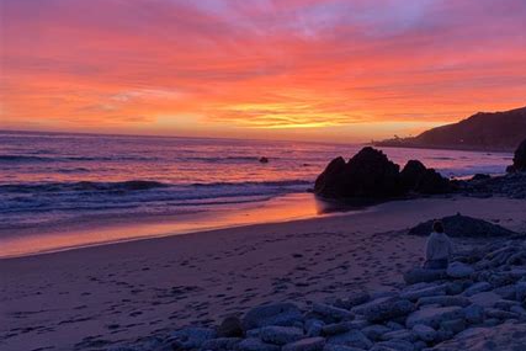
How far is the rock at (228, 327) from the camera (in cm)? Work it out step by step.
Edge pixels: (217, 328), (243, 328)
Actual span: about 28.8 cm
Span in the image = 243 - 217 = 26 px
Focal length: about 540 px
Depth = focal length * actual span / span in the image = 540 * 28.8 / 26 = 598.2 cm
